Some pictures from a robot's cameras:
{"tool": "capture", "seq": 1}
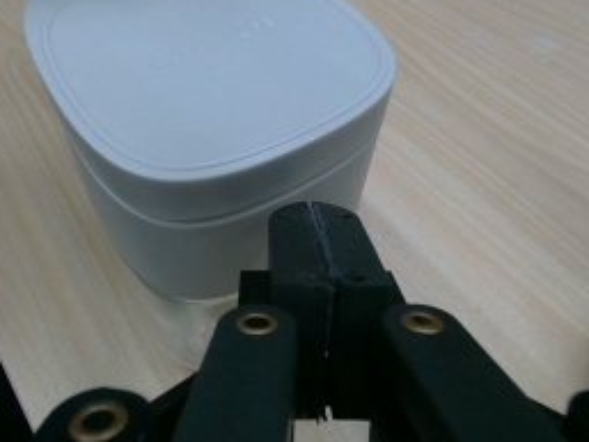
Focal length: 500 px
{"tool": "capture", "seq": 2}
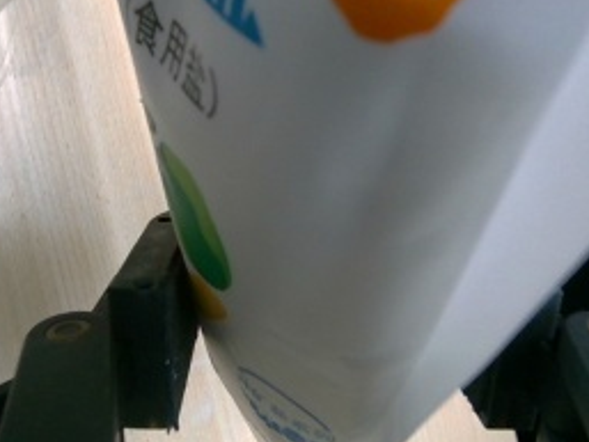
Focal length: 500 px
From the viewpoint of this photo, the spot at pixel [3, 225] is 14 cm away.
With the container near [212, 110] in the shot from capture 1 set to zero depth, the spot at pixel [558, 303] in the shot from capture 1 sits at 11 cm.
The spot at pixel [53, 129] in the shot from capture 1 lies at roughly 25 cm from the camera.
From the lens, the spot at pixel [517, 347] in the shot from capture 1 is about 20 cm away.
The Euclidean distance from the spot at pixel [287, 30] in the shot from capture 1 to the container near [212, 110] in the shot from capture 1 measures 3 cm.
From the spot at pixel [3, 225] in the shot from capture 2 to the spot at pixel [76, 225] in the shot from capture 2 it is 2 cm.
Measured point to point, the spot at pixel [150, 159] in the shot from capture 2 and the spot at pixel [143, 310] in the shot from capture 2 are 13 cm apart.
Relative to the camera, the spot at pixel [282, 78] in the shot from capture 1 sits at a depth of 11 cm.
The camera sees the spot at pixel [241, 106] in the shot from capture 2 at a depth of 5 cm.
